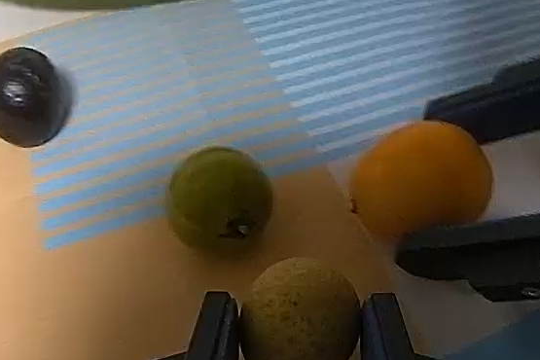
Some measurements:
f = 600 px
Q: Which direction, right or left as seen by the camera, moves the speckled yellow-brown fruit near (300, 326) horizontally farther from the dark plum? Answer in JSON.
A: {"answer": "right"}
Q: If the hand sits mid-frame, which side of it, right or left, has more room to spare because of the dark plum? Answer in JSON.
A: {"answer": "right"}
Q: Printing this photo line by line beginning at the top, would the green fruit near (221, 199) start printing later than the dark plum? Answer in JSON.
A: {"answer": "yes"}
